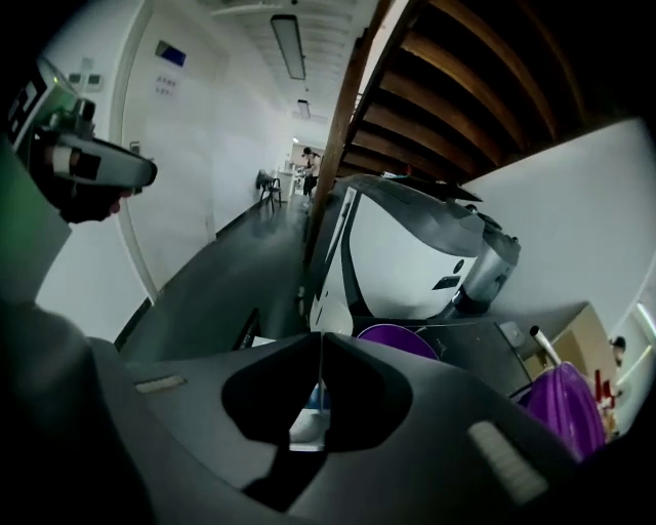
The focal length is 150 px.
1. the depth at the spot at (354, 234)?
51.6cm
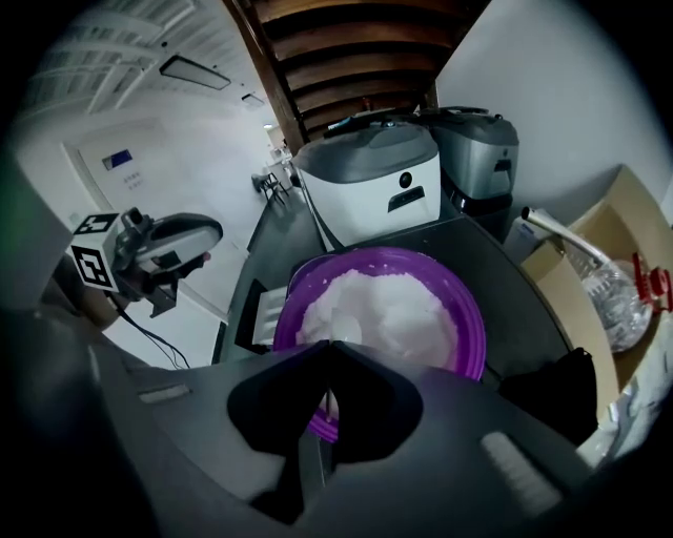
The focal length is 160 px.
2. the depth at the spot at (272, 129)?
341.0cm
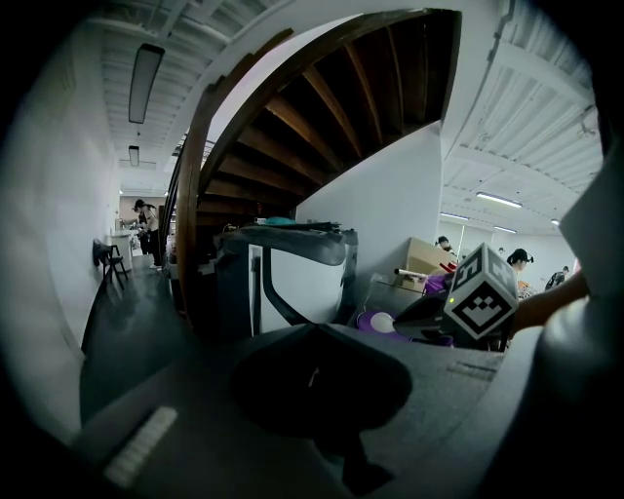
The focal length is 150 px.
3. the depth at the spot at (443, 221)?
377.4cm
